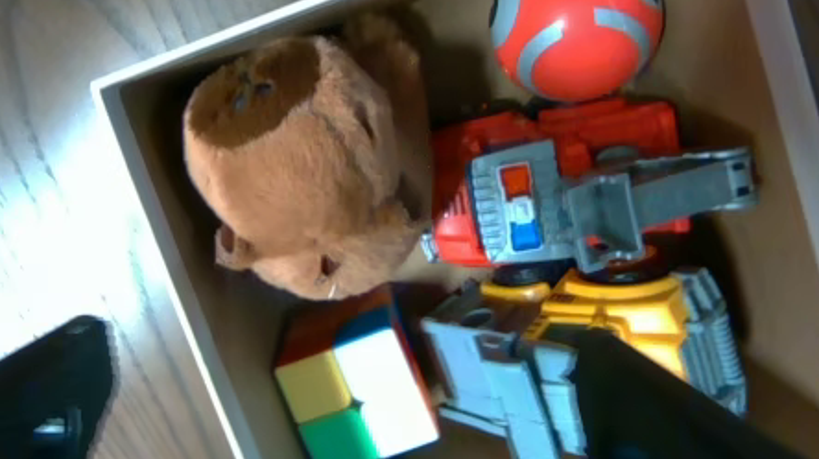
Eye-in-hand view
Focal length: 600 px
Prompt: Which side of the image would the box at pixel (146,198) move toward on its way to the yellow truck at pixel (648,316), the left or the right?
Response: Right

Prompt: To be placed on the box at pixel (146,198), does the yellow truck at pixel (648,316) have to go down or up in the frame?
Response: Up

